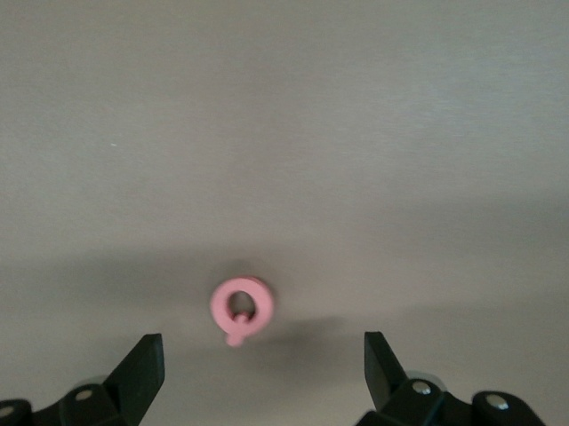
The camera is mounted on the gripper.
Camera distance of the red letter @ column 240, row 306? 19.7 cm.
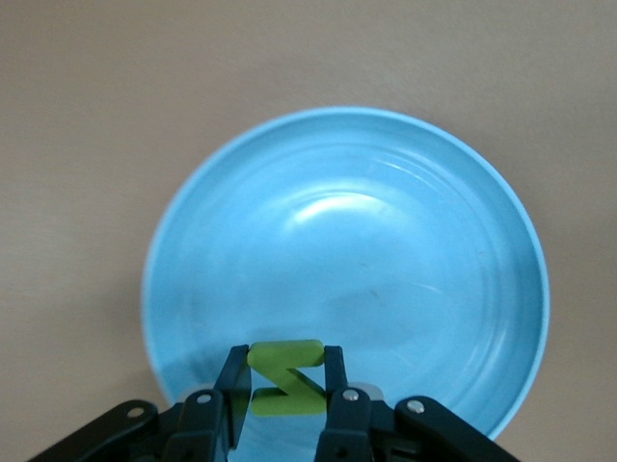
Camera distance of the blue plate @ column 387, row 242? 19.8 cm.
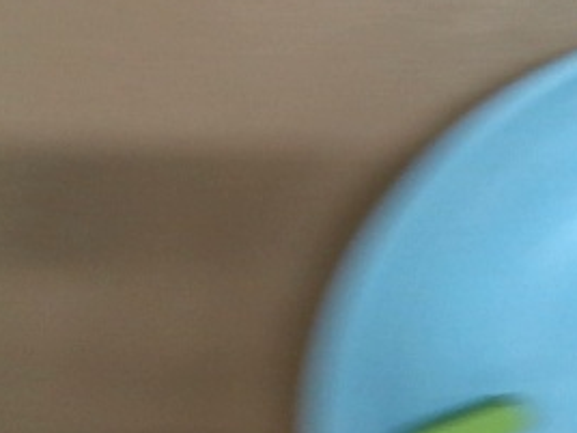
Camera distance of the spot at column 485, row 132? 17.9 cm.
